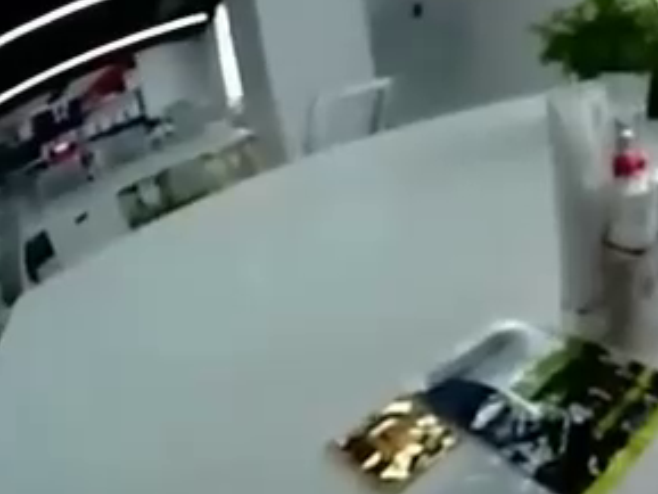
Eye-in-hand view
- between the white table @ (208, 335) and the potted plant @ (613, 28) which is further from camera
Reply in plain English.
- Comparing the white table @ (208, 335) with the potted plant @ (613, 28), the object at greater depth is the potted plant.
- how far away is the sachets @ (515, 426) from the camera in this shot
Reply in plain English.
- The z-distance from the camera to the sachets @ (515, 426) is 25.9 cm.
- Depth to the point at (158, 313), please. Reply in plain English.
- Along the camera's viewing axis, the point at (158, 313) is 59.4 cm out.
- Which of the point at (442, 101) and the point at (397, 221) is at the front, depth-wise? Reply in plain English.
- Looking at the point at (442, 101) and the point at (397, 221), the camera sits closer to the point at (397, 221).
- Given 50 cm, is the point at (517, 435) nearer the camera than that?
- yes
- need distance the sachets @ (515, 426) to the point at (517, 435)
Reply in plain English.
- As the crow flies, the sachets @ (515, 426) to the point at (517, 435) is 0.8 cm.
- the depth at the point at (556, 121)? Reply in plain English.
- The estimated depth of the point at (556, 121) from the camera is 25.1 cm.
